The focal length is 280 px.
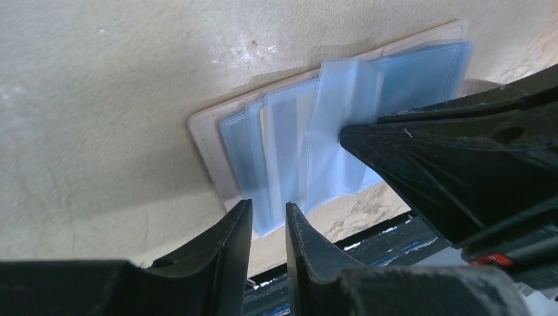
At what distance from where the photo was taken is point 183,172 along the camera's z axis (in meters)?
0.140

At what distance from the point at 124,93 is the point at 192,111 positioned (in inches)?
1.06

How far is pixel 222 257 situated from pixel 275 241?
5.57 inches

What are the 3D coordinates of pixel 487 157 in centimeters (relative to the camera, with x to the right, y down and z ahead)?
(7.9, -0.1, 10.8)

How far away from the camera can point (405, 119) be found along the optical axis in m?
0.142

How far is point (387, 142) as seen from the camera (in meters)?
0.140

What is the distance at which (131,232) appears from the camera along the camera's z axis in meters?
0.149

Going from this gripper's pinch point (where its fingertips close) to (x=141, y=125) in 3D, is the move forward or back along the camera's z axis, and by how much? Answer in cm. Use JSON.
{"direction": "back", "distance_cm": 3.2}

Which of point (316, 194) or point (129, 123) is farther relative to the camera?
point (316, 194)

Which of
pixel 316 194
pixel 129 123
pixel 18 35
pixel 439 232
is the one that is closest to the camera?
pixel 18 35

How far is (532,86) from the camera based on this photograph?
10.8cm

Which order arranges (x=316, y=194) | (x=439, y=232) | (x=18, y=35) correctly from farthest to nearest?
(x=316, y=194), (x=439, y=232), (x=18, y=35)

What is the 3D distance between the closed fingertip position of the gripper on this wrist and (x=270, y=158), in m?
0.026

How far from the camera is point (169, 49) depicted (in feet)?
0.340

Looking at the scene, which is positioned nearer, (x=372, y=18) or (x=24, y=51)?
(x=24, y=51)

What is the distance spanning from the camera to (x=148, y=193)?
0.138 metres

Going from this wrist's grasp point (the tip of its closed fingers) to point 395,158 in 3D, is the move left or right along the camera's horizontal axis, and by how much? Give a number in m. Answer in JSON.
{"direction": "right", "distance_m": 0.064}

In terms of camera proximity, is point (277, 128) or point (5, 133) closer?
point (5, 133)

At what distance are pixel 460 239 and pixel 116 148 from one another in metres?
0.160

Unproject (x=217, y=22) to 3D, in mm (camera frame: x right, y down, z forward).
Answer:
(-25, -52, 105)

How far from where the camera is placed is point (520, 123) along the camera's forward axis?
0.321 ft

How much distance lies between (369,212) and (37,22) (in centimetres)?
24.1

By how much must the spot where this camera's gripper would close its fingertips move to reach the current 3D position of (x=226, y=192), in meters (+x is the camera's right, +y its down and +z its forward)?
(-0.024, -0.006, 0.009)

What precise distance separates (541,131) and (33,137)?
17.5 cm

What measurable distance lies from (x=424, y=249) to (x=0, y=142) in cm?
39.8

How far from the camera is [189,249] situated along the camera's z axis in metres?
0.082

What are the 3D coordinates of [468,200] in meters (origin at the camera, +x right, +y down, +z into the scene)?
(0.081, 0.018, 0.123)
